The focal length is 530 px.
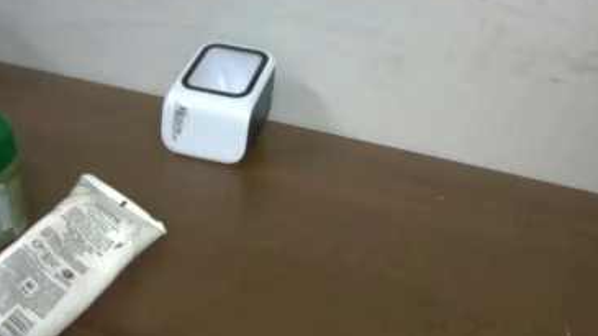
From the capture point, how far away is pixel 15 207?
0.382m

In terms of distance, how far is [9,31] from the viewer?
0.721 m

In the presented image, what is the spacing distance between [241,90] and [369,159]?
160 millimetres

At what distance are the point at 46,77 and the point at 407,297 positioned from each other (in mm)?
556

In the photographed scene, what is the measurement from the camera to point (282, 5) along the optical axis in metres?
0.598

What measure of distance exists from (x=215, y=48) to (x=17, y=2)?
11.75 inches

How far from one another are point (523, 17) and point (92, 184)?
0.431 metres

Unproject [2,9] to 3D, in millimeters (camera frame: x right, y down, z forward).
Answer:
(-382, -205, 709)

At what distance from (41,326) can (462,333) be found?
0.263m

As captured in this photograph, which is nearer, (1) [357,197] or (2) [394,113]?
(1) [357,197]

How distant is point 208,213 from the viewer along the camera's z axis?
0.461 metres

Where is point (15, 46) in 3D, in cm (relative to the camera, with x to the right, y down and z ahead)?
(-37.6, -16.0, 72.7)

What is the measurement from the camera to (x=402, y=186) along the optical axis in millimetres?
543

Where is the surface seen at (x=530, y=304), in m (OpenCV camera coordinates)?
(0.176, 0.103, 0.392)

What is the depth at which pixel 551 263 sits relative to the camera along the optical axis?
0.446 metres

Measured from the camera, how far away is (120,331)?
327 millimetres

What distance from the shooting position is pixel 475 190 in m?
0.553

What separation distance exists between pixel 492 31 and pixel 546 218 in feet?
0.647

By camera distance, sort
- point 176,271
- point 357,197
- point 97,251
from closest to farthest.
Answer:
1. point 97,251
2. point 176,271
3. point 357,197

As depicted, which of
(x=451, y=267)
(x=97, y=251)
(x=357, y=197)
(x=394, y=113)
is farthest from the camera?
(x=394, y=113)

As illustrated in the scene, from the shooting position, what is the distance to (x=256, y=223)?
0.452 meters

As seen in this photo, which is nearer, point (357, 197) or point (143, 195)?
point (143, 195)

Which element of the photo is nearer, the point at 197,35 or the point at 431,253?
the point at 431,253
